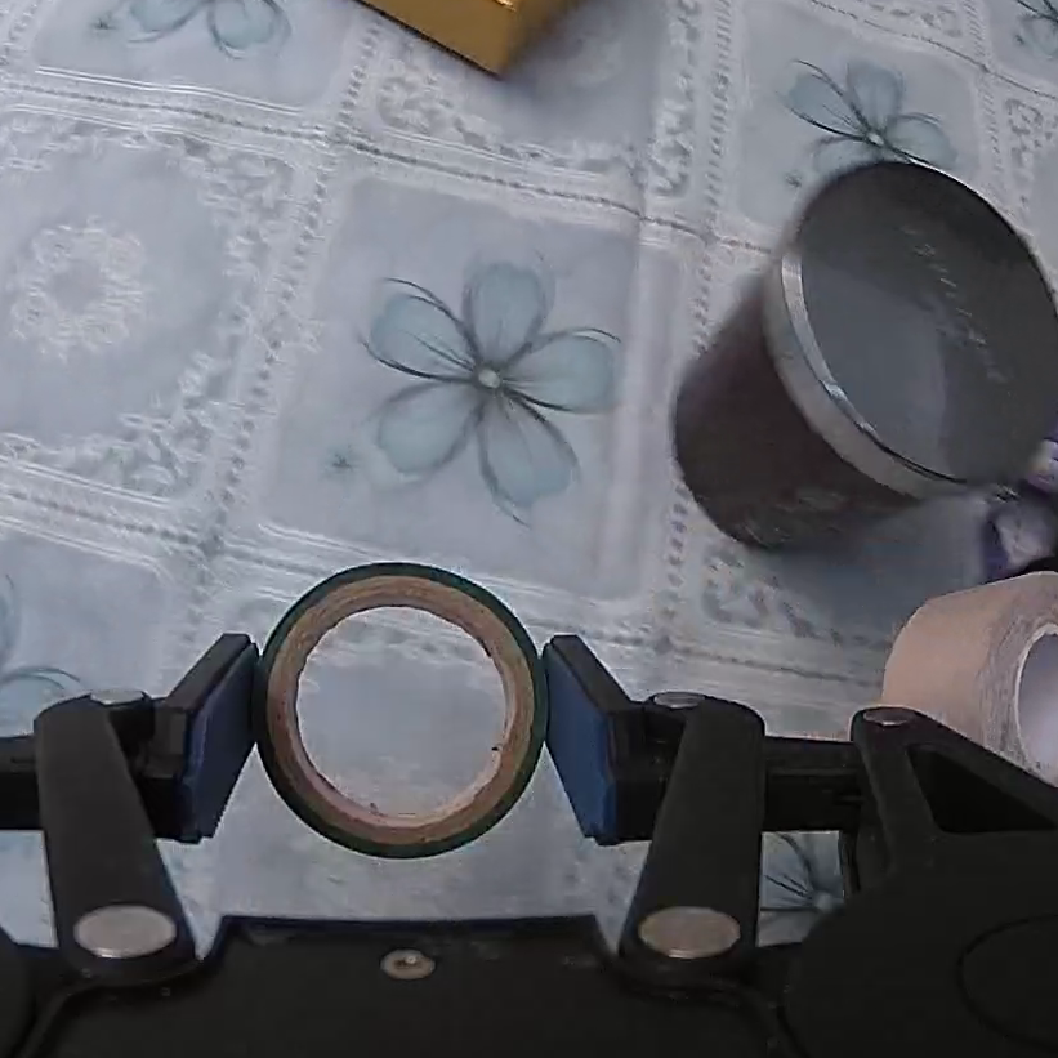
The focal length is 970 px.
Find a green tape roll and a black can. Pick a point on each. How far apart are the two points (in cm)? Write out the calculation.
Green tape roll: pixel (428, 590), depth: about 15.6 cm
Black can: pixel (887, 370), depth: about 18.6 cm
Difference across the image: about 10.5 cm
Depth difference = 18.6 - 15.6 = 3.0 cm
Total distance = sqrt(difference across the image^2 + depth difference^2) = sqrt(10.5^2 + 3.0^2) = 10.9 cm
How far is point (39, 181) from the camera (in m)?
0.287
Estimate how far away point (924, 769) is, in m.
0.081
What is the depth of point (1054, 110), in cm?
34.6
